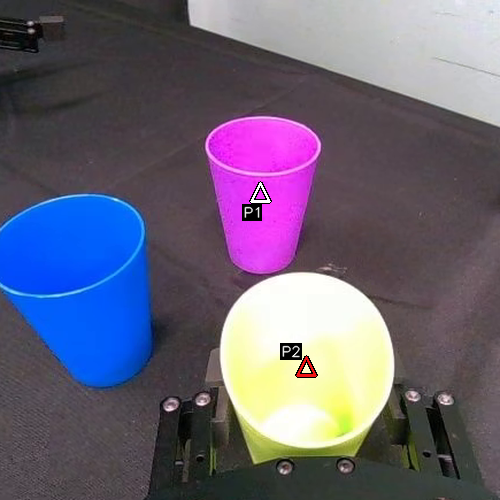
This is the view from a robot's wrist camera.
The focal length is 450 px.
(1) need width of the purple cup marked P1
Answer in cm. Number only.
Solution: 5.4
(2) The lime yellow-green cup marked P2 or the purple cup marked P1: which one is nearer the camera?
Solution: lime yellow-green cup
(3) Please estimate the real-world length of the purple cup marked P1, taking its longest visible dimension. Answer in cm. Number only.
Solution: 9.4
